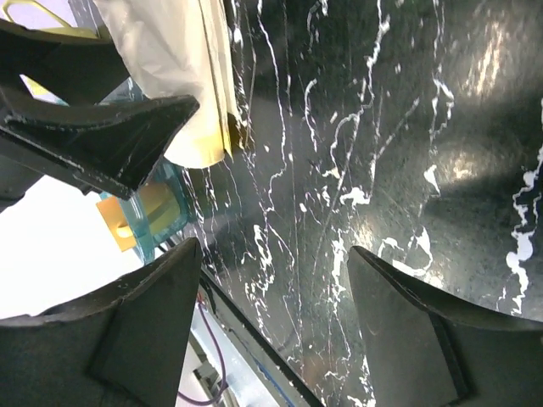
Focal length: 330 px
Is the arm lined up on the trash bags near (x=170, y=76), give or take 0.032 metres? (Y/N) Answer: N
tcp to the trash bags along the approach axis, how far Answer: 0.143 metres
